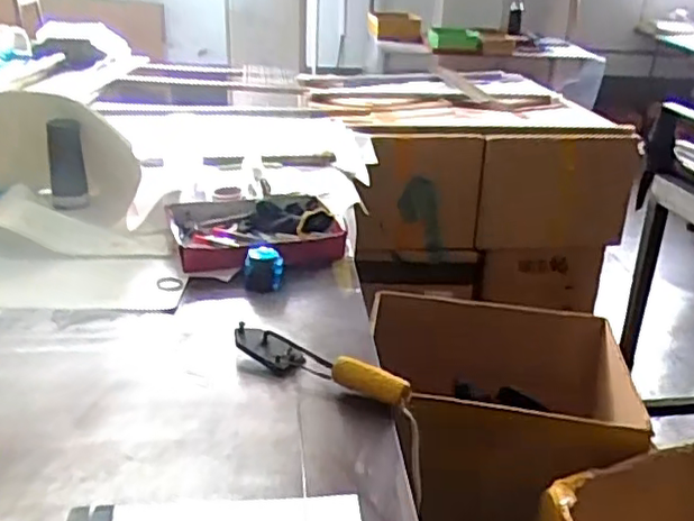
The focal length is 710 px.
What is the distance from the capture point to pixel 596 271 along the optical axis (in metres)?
2.728

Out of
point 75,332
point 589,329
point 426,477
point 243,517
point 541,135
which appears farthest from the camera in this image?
point 541,135

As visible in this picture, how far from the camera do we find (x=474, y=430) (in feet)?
4.075

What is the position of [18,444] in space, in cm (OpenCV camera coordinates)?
(-37.9, 21.2, 82.2)

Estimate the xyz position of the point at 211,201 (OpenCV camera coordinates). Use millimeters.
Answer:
(-285, -124, 1497)

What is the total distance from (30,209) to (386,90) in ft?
5.697

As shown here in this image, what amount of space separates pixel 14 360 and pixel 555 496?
0.845 m

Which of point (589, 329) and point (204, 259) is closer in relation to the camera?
point (204, 259)

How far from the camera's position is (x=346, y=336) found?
3.541 ft

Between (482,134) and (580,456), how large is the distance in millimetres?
1297

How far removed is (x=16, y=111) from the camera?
1444mm

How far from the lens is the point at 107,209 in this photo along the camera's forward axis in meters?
1.591

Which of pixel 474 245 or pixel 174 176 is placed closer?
pixel 174 176

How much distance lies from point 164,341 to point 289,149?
5.028ft

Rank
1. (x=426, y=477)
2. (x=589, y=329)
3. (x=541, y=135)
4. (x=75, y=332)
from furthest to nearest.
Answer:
(x=541, y=135) → (x=589, y=329) → (x=426, y=477) → (x=75, y=332)

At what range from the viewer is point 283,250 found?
1286 millimetres

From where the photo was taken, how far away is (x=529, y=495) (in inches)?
46.75

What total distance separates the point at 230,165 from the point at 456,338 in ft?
2.309

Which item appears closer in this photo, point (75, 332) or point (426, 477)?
point (75, 332)

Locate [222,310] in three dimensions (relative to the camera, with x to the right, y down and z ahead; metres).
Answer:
(-0.196, 0.079, 1.126)

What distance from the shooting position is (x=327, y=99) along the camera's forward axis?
2704 mm

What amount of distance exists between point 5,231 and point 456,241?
147.5 cm

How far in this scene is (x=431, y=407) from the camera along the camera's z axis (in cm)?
126.5
